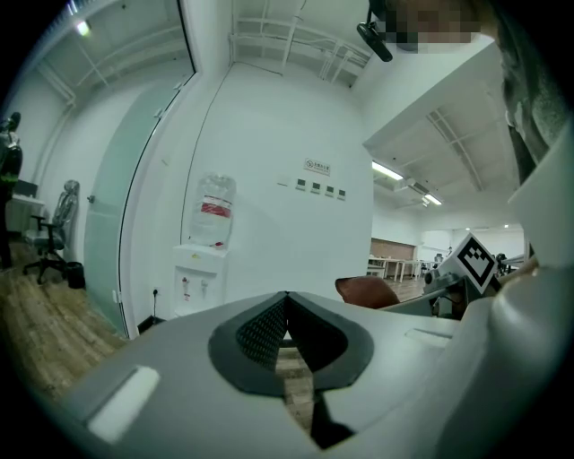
[request] For my depth test, please say which of the spot at (369, 246) and the bottle seen at (213, 211) is the farther object.
[reply] For the spot at (369, 246) versus the bottle seen at (213, 211), the deeper object is the spot at (369, 246).
[request] In this picture, how far from the camera is the spot at (291, 184)?
[reply] The scene depth at the spot at (291, 184) is 1064 mm.
[request] From where the camera sits, does the spot at (312, 208) lie nearer than the spot at (377, 219)? (yes/no)
[reply] yes
[request] Guess how far the spot at (316, 280) is from the lens.
[reply] The camera sees the spot at (316, 280) at a depth of 1076 mm.
